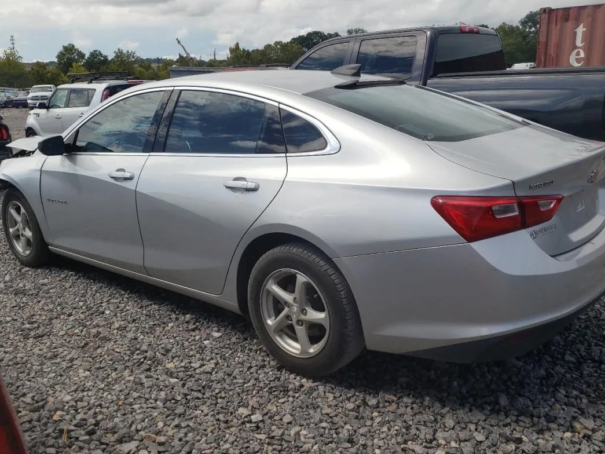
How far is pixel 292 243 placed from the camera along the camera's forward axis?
116 inches

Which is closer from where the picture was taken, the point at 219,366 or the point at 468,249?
the point at 468,249

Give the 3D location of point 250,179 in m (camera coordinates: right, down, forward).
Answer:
(-0.27, -0.25, 3.11)

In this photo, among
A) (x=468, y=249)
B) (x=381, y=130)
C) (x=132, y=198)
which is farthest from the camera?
(x=132, y=198)

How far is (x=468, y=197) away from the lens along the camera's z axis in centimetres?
245

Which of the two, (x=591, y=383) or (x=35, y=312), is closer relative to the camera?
(x=591, y=383)

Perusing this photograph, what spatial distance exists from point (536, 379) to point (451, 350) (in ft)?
2.41

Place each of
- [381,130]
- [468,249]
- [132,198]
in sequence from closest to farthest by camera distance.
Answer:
[468,249], [381,130], [132,198]

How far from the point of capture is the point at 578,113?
5155 mm

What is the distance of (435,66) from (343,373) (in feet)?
14.2

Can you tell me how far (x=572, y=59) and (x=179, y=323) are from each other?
374 inches

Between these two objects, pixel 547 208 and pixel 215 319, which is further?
pixel 215 319

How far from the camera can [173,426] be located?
9.02 ft

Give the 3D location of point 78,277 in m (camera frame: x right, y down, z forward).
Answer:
(-1.81, 0.41, 4.75)

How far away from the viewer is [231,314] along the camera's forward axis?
3948 millimetres

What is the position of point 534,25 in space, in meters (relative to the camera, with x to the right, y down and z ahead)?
(24.18, -21.08, 63.01)

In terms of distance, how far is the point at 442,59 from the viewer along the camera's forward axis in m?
6.55

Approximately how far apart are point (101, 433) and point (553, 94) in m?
4.61

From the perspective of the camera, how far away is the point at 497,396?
2888 mm

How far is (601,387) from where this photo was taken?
2.92 m

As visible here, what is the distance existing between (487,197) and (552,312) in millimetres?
585

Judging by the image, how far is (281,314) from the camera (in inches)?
121

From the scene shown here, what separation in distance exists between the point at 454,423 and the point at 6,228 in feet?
13.8
